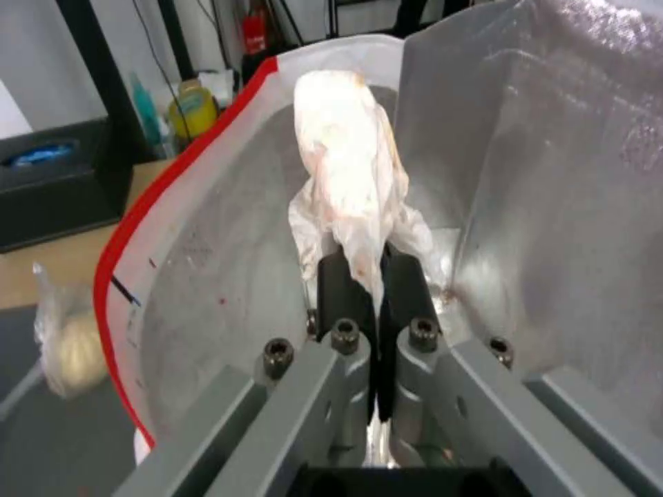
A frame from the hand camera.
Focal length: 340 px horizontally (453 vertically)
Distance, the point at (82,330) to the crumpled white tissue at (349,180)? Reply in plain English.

Close to 17.2 inches.

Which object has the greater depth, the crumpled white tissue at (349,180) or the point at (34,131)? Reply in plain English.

The point at (34,131) is further away.

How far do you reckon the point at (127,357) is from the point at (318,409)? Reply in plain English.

Around 4.7 inches.

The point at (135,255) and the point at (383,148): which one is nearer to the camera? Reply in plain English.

The point at (383,148), by the look of it.

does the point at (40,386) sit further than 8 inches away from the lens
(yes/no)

Yes.

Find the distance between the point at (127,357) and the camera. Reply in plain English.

It's 6.0 inches away.

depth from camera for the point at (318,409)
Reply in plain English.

The camera is 2.9 inches from the point at (318,409).

